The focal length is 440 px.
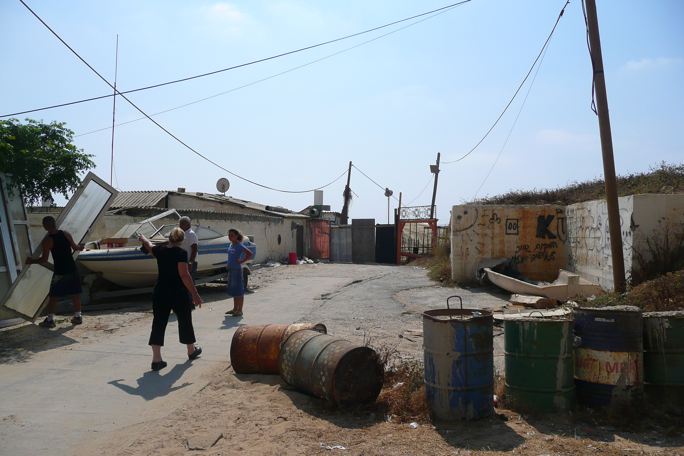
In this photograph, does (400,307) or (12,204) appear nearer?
(12,204)

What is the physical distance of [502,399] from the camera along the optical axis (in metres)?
4.00

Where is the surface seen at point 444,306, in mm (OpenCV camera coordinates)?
(2133, 1645, 9195)

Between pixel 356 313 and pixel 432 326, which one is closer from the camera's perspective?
pixel 432 326

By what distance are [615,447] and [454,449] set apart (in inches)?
45.1

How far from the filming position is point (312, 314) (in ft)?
27.6

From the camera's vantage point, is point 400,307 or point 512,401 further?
point 400,307

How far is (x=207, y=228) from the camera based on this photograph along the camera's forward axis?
11125 mm

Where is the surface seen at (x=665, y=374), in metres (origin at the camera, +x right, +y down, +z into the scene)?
(2.73, 1.24, 3.72)

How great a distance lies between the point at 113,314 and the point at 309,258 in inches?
631

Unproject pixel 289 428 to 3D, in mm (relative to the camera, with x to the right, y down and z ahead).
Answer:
(-426, 1623, 3562)

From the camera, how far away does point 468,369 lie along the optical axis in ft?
11.7

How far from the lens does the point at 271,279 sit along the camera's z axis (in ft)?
46.3

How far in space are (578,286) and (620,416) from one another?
5.67 metres

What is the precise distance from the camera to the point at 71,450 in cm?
320

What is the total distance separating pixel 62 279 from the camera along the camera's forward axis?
708 cm

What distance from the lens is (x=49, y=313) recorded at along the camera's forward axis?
7117mm

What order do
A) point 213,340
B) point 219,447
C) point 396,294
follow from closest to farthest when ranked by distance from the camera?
point 219,447, point 213,340, point 396,294

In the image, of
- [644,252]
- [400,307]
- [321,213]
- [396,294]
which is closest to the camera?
[644,252]

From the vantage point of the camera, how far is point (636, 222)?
7984mm

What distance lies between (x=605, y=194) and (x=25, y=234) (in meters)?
12.5

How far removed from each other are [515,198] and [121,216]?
40.0 feet

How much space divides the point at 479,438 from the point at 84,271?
28.8 ft
